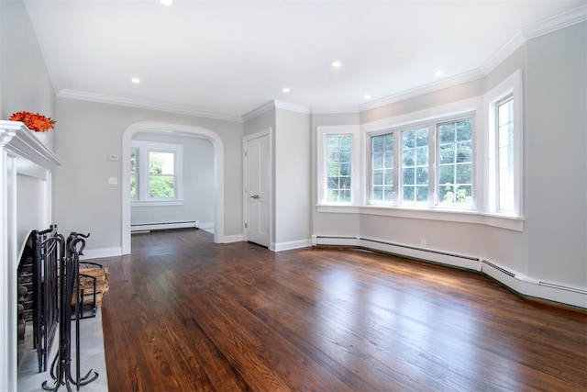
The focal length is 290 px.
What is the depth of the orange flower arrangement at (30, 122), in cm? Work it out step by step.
Endpoints: (13, 113), (53, 129)
Real size ~ 27.7 cm
Size in pixels = sqrt((53 - 13)**2 + (129 - 113)**2) = 43 px
Distance = focal length * real size / size in pixels = 290 * 27.7 / 43 = 186.8 cm
